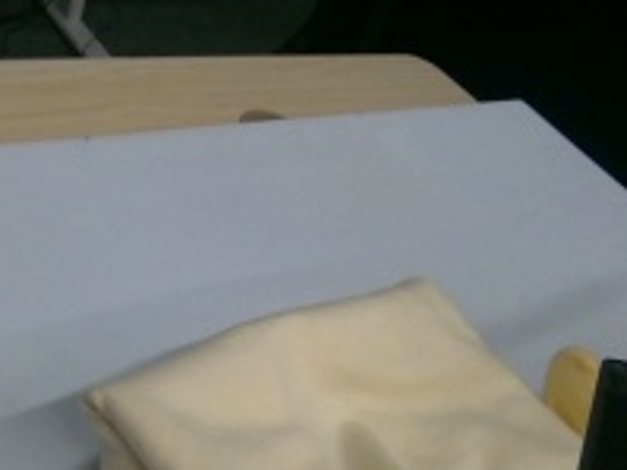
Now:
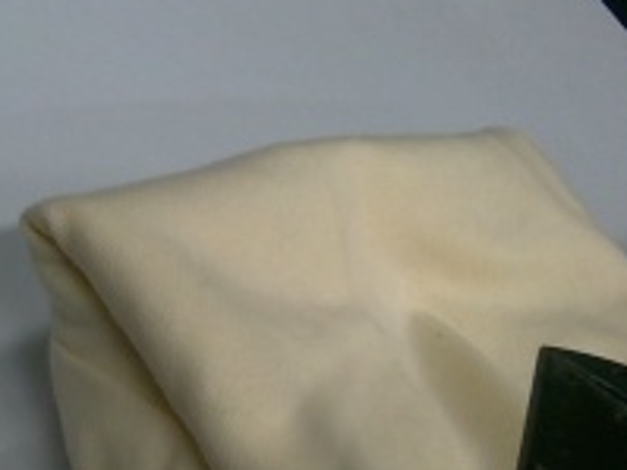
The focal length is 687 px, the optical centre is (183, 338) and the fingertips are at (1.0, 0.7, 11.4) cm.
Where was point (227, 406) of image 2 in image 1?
out of view
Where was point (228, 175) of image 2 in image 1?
[198, 354]
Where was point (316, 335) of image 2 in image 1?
[257, 448]
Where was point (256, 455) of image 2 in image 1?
out of view
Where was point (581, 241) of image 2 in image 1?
[470, 358]
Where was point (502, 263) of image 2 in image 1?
[409, 380]
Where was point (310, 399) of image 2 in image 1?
out of view
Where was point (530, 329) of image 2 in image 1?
[433, 424]
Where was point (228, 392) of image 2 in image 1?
out of view
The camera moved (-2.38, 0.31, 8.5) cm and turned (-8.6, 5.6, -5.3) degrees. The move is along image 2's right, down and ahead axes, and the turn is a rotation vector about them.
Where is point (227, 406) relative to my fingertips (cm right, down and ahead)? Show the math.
Same point in image 1: out of view, so can't triangulate
Estimated depth ≈ 9.9 cm
Right of the camera = (x − centre x) × depth / focal length = (227 − 183) × 9.9 / 687 = 0.6 cm
Down from the camera = (y − centre y) × depth / focal length = (406 − 338) × 9.9 / 687 = 1.0 cm
Offset = (right, down, depth) − fingertips = (0.6, 1.0, 9.9) − (1.0, 0.7, 11.4) = (-0.4, 0.3, -1.5) cm
Between the fingers? yes
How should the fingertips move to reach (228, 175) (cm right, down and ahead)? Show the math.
Same point in image 1: (198, 354)
Lens distortion: small
Without the rotation = (198, 354) rotated by (8.6, -5.6, 5.3) degrees = (134, 249)
Disparity in x = 134 − 228 = -94 px
Pixels from centre = 134 − 183 = -49 px
Depth = (focal length × move right − pixels from centre × move ahead) / disparity = (687 × (-2.38) − (-49) × 8.5) / (-94) = (-1635.06 − (-416.5)) / (-94) = -1218.56 / (-94) = 13.0 cm
Right of the camera = (x − centre x) × depth / focal length = (228 − 183) × 13.0 / 687 = 0.9 cm
Down from the camera = (y − centre y) × depth / focal length = (175 − 338) × 13.0 / 687 = -3.1 cm
Offset = (right, down, depth) − fingertips = (0.9, -3.1, 13.0) − (1.0, 0.7, 11.4) = (-0.1, -3.8, 1.6) cm
Between the fingers? no
